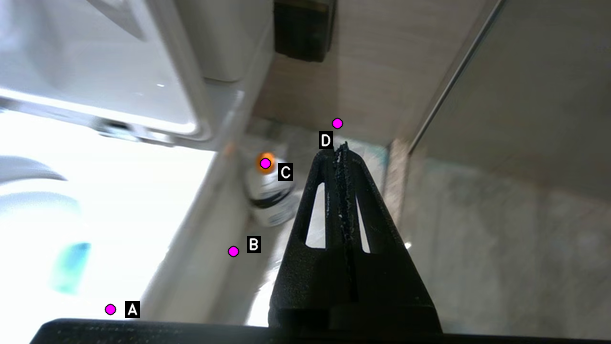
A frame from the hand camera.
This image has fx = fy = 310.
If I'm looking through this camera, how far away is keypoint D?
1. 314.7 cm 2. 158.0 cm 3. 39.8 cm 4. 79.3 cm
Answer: 4.
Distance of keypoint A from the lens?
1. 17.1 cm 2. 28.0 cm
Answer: 2.
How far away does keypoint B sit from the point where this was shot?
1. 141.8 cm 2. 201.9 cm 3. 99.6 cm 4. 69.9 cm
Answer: 4.
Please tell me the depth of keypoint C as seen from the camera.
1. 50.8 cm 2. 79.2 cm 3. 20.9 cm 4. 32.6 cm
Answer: 1.
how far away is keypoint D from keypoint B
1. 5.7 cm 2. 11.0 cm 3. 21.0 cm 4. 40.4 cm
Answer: 4.
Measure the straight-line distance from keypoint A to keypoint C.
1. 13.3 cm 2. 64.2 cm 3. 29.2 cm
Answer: 3.
